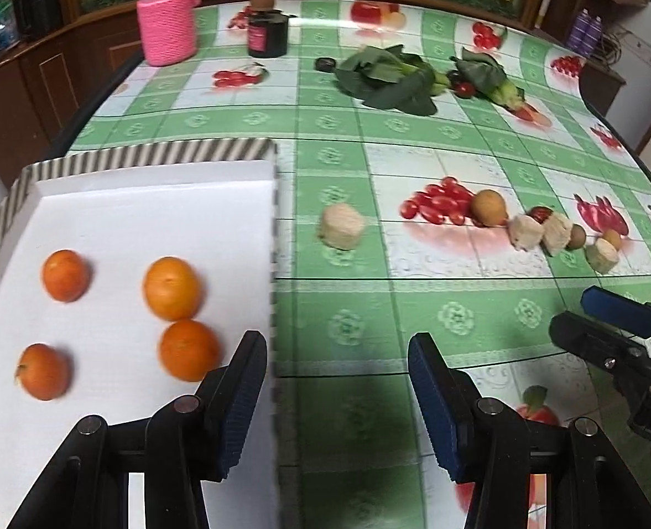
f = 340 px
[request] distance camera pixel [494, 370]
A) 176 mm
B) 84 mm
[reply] A
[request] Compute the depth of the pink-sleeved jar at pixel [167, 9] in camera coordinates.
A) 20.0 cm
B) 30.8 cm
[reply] B
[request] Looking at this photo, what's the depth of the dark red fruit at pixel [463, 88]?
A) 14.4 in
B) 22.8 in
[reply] A
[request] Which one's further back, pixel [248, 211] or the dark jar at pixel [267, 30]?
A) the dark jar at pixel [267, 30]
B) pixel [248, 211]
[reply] A
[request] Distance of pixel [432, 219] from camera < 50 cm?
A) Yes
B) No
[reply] A
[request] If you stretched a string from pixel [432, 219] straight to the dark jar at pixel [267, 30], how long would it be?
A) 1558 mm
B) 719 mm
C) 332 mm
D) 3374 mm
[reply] C
